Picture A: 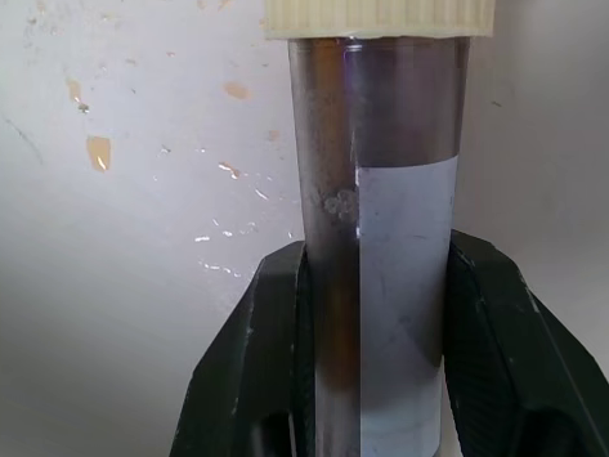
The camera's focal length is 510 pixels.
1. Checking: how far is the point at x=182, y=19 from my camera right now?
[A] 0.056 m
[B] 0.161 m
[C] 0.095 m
C
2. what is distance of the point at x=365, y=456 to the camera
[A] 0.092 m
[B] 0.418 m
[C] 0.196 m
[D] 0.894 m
A
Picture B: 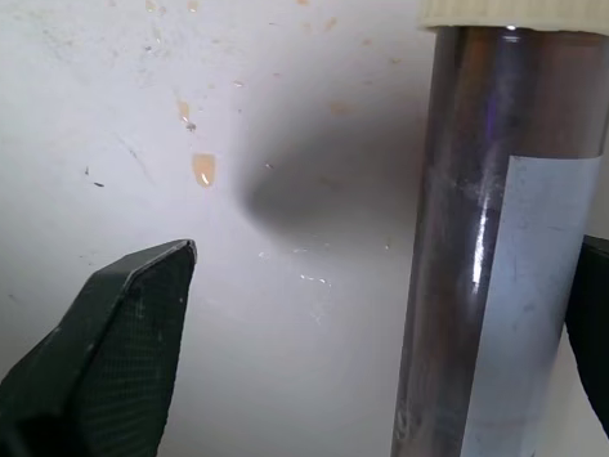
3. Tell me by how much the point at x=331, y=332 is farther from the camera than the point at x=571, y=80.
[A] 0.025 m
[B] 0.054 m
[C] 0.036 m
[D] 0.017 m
B
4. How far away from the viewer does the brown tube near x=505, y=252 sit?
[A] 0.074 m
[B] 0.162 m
A
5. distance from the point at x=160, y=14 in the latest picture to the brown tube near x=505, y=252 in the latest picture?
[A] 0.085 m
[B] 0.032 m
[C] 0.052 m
A
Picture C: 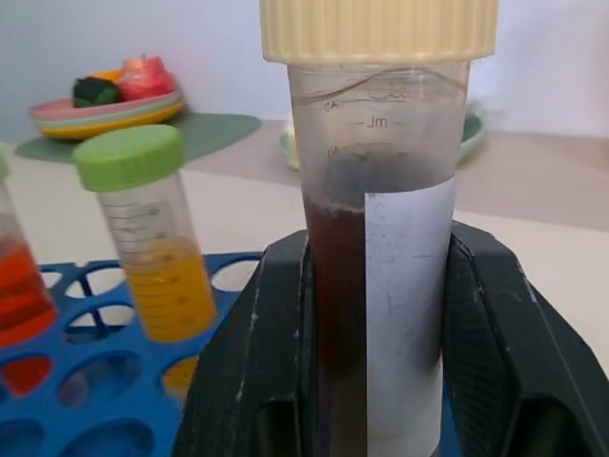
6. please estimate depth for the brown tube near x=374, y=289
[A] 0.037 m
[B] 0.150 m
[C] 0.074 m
C
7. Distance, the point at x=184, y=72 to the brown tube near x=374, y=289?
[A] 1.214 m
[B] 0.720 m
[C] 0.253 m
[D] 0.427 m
B
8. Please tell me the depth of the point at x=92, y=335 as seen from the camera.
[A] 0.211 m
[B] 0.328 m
A
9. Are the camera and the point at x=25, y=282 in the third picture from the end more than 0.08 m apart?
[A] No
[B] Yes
B
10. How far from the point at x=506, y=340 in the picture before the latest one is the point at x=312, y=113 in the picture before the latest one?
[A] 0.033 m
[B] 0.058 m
B
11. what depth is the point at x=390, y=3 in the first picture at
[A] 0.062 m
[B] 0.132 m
A
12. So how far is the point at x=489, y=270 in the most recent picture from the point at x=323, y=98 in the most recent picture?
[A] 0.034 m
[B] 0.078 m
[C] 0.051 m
A
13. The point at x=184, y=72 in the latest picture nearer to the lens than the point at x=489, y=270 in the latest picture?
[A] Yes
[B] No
B
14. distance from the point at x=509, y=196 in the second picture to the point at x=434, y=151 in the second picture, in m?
0.013 m
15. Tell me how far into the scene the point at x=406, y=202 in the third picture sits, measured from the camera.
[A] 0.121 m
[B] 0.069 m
B
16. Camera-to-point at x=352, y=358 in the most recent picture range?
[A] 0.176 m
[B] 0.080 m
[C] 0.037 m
B
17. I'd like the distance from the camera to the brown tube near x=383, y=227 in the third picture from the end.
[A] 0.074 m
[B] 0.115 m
A
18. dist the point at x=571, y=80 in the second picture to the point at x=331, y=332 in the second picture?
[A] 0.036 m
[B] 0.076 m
B
